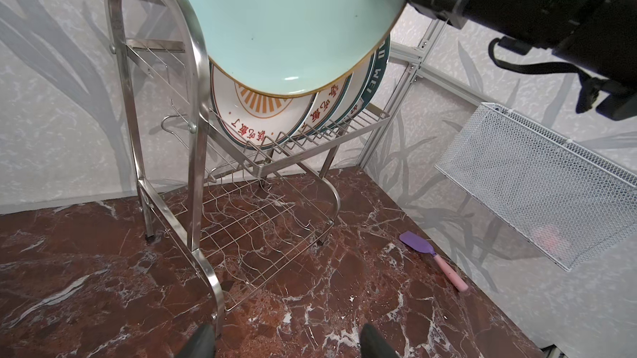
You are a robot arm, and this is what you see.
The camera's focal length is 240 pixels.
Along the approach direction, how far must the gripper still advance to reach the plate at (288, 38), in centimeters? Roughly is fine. 19cm.
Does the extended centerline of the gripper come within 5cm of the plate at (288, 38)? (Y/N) N.
